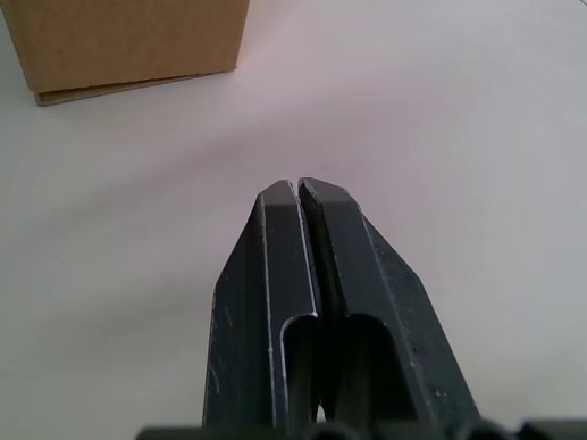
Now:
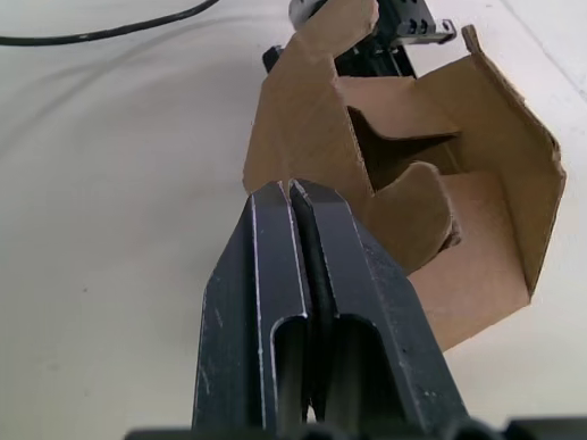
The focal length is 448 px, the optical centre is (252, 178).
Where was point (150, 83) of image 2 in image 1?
out of view
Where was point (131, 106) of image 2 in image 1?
out of view
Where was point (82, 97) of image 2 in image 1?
out of view
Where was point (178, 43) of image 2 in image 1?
out of view
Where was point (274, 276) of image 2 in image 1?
on the gripper
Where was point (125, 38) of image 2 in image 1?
out of view
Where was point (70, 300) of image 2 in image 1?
out of view
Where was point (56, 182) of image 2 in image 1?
out of view
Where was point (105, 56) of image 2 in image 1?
out of view
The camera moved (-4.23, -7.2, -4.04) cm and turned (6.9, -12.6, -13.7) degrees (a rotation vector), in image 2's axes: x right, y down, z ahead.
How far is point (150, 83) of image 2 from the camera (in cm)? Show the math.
In image 1: out of view, so can't triangulate
Depth ≈ 26.8 cm
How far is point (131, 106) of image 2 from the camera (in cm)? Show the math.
In image 1: out of view, so can't triangulate
Depth ≈ 25.8 cm
